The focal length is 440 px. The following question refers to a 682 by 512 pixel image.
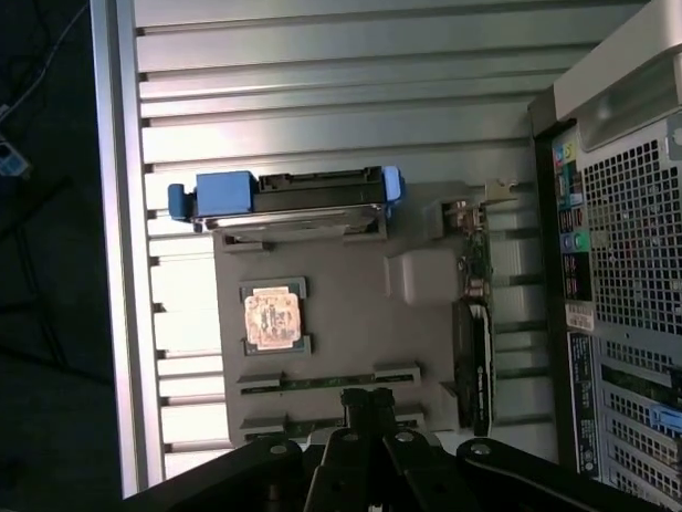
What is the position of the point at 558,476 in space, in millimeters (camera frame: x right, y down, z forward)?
(45, 45, 88)

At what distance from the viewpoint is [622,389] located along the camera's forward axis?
0.317m

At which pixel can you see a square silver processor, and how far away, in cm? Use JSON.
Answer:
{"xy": [274, 319], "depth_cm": 34.7}

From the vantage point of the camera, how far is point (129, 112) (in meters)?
0.372

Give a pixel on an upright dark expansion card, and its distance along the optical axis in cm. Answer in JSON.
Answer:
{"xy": [474, 359], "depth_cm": 29.0}

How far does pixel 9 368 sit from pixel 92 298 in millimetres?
301

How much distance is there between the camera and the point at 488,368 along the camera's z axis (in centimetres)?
28.8

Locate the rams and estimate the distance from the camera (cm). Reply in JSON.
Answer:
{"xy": [279, 422], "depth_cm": 34.4}

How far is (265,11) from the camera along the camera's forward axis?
0.376 meters

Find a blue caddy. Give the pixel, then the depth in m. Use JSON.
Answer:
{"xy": [285, 196], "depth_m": 0.217}

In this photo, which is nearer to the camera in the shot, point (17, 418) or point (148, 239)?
point (148, 239)

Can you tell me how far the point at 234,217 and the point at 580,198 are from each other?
25.4 cm

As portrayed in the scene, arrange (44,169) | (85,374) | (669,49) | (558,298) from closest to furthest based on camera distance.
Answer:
(669,49) → (558,298) → (85,374) → (44,169)

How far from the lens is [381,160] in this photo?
0.374 m

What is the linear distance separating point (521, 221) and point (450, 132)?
98 millimetres

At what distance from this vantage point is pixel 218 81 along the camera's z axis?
14.75 inches

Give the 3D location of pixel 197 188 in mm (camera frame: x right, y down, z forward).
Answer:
(-70, -33, 212)

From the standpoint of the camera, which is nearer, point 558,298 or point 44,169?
point 558,298

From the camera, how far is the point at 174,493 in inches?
3.17

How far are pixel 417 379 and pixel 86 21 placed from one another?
4.535ft

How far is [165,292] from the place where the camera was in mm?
369
